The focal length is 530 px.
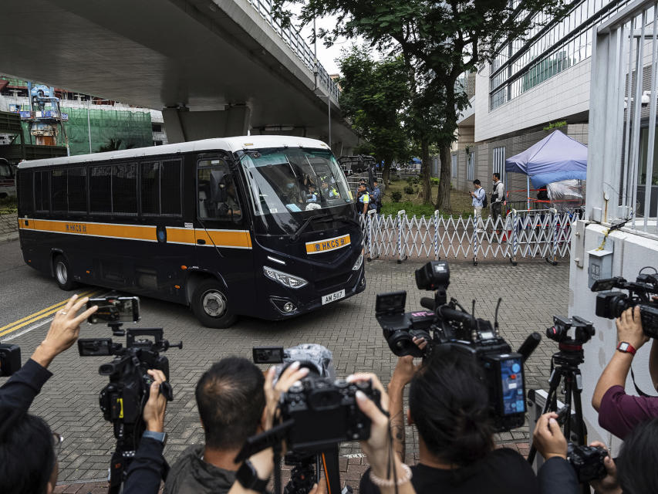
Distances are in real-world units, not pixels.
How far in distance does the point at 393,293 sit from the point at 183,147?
20.8 feet

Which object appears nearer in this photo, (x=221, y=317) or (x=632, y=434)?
(x=632, y=434)

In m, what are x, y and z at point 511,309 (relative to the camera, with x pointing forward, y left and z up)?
(8.93, -3.07, -1.05)

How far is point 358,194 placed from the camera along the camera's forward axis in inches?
600

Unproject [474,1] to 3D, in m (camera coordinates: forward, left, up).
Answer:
(17.59, -4.83, 8.16)

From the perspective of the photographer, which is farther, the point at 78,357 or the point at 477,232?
the point at 477,232

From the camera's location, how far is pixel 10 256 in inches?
637

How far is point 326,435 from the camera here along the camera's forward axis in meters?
1.46

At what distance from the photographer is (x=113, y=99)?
26210mm

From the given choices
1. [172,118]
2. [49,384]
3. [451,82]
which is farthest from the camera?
[172,118]

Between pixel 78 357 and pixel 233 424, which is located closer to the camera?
pixel 233 424

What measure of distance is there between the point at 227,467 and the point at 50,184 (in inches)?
426

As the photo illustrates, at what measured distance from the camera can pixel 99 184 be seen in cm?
976

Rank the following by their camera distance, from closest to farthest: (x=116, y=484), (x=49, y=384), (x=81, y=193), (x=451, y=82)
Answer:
(x=116, y=484) < (x=49, y=384) < (x=81, y=193) < (x=451, y=82)

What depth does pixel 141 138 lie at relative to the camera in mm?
56660

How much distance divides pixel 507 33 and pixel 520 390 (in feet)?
63.9

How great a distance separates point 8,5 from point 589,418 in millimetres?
12731

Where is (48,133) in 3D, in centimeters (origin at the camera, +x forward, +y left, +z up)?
(5765, 3095, 1258)

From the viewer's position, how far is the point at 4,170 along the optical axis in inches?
1218

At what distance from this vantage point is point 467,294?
10058mm

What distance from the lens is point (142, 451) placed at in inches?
82.6

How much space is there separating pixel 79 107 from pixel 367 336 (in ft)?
187

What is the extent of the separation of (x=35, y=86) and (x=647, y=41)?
70219 millimetres
